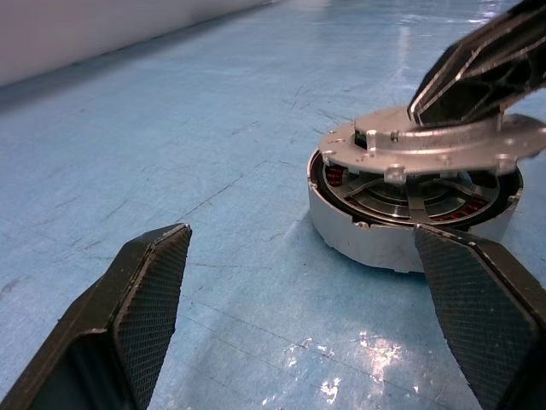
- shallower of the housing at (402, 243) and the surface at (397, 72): The housing at (402, 243)
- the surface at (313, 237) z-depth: 17.4 centimetres
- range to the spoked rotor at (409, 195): 13.6 centimetres
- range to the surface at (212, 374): 12.3 centimetres
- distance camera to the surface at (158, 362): 7.8 centimetres
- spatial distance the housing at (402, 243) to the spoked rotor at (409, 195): 2.1 centimetres
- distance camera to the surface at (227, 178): 22.6 centimetres
